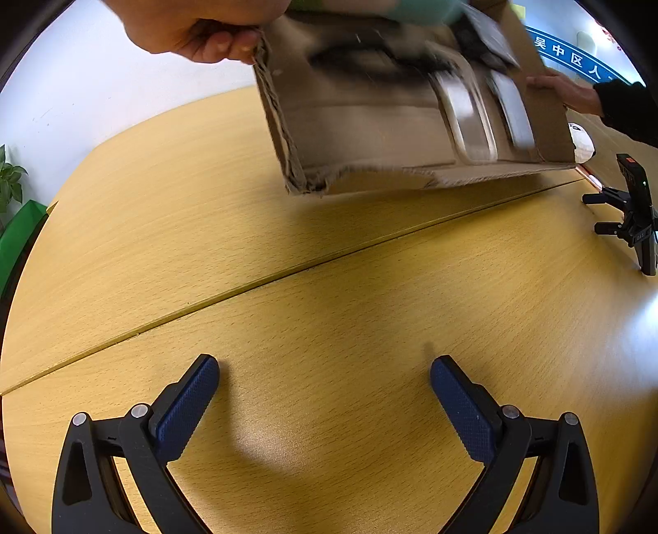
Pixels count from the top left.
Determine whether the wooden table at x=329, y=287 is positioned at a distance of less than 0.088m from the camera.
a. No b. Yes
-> a.
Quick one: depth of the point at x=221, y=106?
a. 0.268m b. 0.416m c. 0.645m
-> b.
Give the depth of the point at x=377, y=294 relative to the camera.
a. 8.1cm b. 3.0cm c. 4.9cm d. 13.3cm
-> d.
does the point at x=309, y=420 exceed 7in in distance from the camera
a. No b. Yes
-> a.
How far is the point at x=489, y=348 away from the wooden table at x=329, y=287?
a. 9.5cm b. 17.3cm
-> a.
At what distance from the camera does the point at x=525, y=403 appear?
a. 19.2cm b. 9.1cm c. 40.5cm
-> b.
